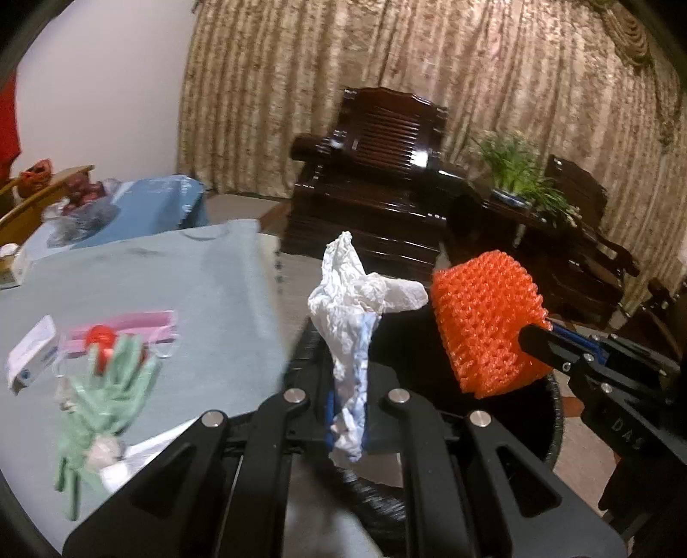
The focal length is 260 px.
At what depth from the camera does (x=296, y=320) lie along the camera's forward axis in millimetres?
1027

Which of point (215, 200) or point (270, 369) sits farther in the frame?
point (215, 200)

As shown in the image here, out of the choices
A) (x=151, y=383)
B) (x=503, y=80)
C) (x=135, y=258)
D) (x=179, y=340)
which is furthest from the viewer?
(x=503, y=80)

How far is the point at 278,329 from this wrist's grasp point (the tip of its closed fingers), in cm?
17.3

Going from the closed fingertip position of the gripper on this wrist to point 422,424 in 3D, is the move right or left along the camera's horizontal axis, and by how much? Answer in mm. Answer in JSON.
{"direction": "right", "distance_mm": 22}

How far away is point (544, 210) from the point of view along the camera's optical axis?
128.0 centimetres

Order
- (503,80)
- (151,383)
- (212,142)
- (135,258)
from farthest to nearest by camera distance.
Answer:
(212,142) > (503,80) > (135,258) > (151,383)

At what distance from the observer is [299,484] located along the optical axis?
16.2cm

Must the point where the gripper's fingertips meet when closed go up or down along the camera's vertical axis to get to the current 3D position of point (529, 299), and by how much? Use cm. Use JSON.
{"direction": "up", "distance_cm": 2.4}

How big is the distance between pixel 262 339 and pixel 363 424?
21.5 cm

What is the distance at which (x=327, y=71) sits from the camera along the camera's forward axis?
1.475 m

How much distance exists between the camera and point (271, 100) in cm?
166.3

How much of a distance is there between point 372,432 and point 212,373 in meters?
0.230

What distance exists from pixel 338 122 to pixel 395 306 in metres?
1.734

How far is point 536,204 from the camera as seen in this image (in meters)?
1.302

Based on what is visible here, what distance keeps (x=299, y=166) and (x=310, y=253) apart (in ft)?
3.183

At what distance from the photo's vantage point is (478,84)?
1.285 metres

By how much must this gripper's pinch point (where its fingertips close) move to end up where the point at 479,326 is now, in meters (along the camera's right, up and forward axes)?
(0.083, 0.007, 0.018)

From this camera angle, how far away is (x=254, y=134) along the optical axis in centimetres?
182.8

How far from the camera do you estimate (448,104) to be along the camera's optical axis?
4.797 ft

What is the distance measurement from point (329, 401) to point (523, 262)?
6.521 feet

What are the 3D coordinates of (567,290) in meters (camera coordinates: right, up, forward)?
(1.366, -0.050, 1.205)

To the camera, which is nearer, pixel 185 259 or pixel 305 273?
pixel 185 259

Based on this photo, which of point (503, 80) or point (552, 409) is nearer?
point (552, 409)

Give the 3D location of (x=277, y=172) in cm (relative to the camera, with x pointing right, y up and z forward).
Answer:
(-56.9, 90.5, 200.3)

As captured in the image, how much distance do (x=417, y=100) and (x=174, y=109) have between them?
2074 mm

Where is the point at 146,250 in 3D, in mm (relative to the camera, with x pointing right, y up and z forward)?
(-351, 55, 366)
